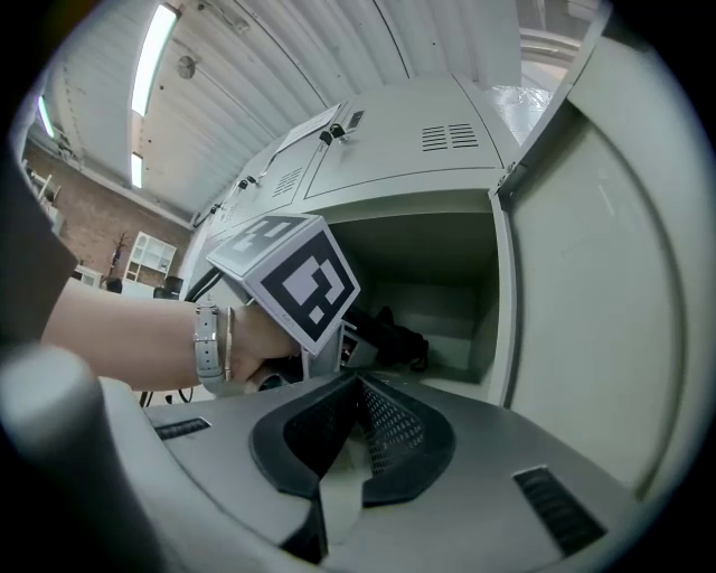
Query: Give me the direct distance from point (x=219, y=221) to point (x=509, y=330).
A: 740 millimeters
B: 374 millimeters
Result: A
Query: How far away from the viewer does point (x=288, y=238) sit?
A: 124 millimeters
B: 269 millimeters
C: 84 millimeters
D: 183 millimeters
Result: C
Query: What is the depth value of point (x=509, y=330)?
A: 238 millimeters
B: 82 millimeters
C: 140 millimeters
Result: B
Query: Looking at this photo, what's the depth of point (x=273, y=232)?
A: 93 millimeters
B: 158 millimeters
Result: A
